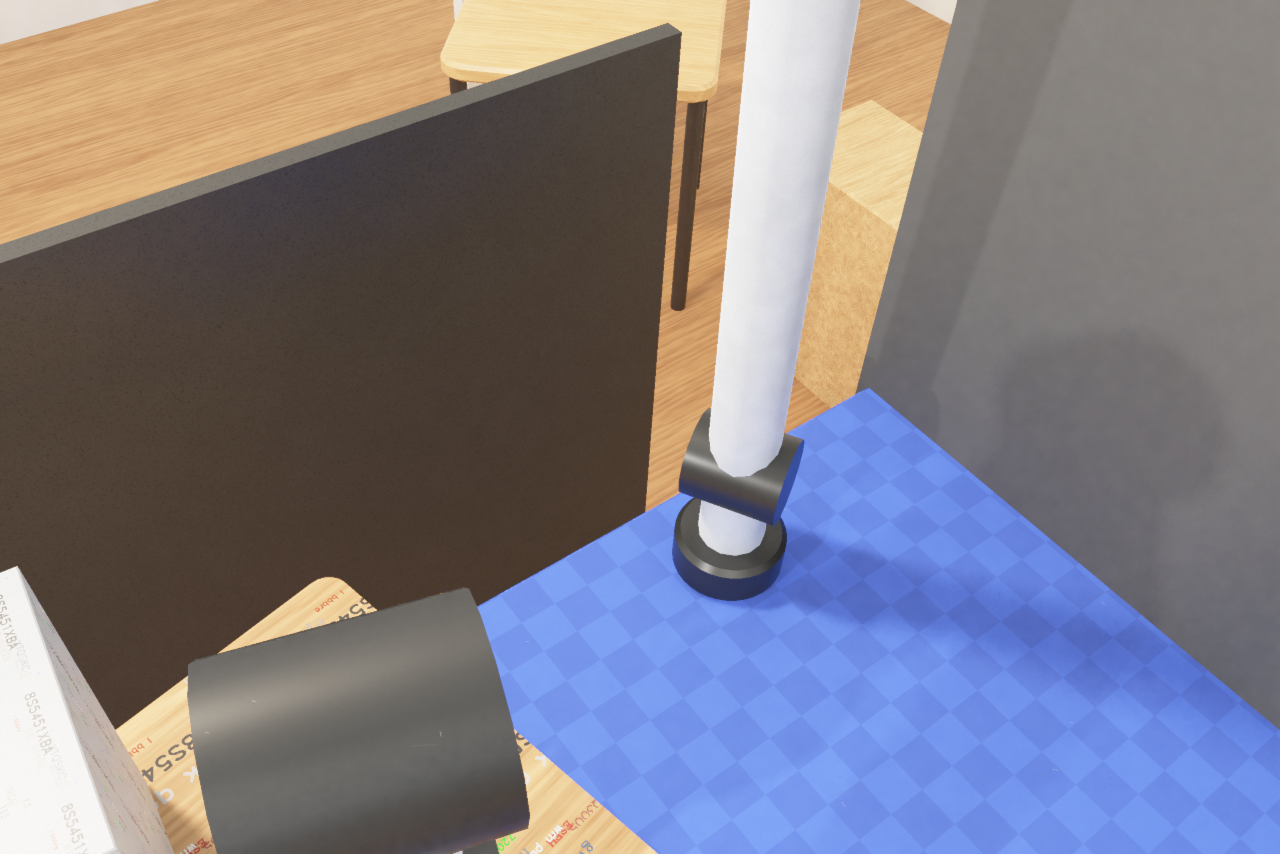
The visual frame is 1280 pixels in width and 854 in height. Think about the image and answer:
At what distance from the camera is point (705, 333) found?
2.070m

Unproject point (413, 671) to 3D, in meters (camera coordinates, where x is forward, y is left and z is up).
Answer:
(0.334, 0.066, -0.071)

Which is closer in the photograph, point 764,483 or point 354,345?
point 764,483

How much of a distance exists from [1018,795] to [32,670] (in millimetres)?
565

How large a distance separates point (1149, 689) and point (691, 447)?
356 millimetres

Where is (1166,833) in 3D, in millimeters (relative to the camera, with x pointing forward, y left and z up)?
(711, -326, -252)

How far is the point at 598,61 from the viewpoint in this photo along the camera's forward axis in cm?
96.5

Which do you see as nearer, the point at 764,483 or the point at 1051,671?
the point at 764,483

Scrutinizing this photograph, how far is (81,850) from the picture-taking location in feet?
1.466

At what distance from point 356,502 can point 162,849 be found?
53.2 centimetres

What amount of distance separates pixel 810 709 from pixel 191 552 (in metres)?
0.586

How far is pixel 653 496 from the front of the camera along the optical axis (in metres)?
1.806

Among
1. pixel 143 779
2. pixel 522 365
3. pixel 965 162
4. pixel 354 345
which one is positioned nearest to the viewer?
pixel 143 779

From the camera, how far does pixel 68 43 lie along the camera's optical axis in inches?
104.28

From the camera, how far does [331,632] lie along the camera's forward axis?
0.349 meters

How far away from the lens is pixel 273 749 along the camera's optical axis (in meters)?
0.318

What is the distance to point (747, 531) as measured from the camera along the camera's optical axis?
0.781m

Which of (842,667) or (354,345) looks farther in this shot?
(354,345)

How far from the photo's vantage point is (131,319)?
2.761 feet

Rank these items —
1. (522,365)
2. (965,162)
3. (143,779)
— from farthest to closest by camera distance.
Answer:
(522,365)
(965,162)
(143,779)

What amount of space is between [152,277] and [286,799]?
0.612 metres

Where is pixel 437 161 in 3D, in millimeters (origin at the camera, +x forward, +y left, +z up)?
(925, 163, 214)
